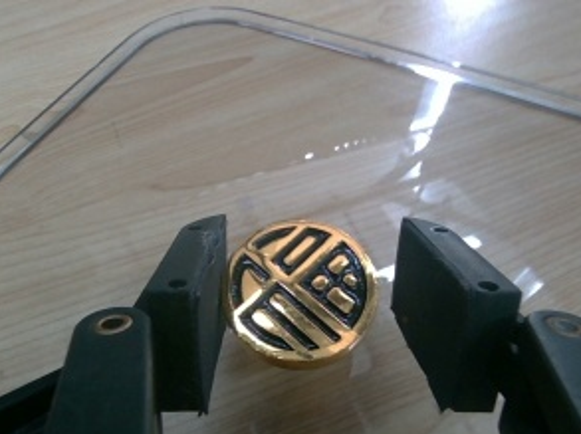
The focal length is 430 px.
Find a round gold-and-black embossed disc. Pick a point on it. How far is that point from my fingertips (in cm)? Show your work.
Where the fingertips would meet: at (310, 266), depth ≈ 11.4 cm
Round gold-and-black embossed disc: at (300, 274), depth ≈ 8.3 cm
Forward = object depth - fingertip depth = 8.3 - 11.4 = -3.1 cm
Right of the fingertips ≈ -0.4 cm
Down from the fingertips ≈ 0.0 cm
Distance = √(forward² + right² + down²) = √((-3.1)² + (-0.4)² + 0.0²) = 3.1 cm
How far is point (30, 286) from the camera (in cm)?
13.2
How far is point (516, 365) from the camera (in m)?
0.070
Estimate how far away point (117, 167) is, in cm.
15.6
